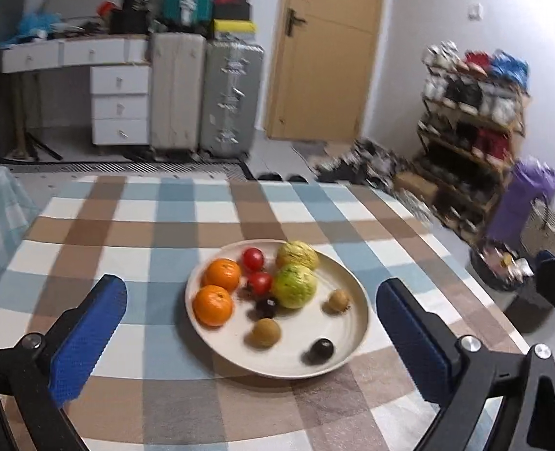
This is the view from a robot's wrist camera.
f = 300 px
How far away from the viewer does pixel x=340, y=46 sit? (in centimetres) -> 214
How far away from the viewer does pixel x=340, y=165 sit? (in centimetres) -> 181
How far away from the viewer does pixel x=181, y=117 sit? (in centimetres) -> 161
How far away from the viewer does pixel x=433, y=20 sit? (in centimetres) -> 164
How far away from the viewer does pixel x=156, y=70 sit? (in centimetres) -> 140
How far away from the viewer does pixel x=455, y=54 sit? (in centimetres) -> 135
